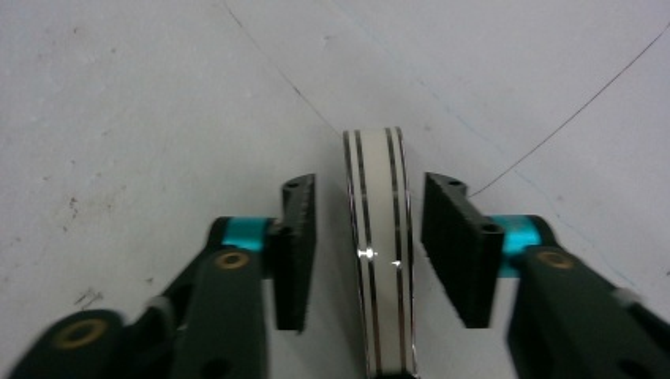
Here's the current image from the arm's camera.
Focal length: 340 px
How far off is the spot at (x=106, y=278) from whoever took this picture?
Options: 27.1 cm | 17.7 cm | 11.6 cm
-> 11.6 cm
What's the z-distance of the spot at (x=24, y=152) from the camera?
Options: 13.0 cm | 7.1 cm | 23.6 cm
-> 13.0 cm
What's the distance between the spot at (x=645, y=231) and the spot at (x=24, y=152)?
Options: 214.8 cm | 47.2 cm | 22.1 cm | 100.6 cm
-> 22.1 cm
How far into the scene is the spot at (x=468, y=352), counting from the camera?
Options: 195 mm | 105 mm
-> 105 mm
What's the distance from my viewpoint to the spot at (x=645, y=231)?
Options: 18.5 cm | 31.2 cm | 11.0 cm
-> 11.0 cm
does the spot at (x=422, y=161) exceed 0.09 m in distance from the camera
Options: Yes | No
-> Yes
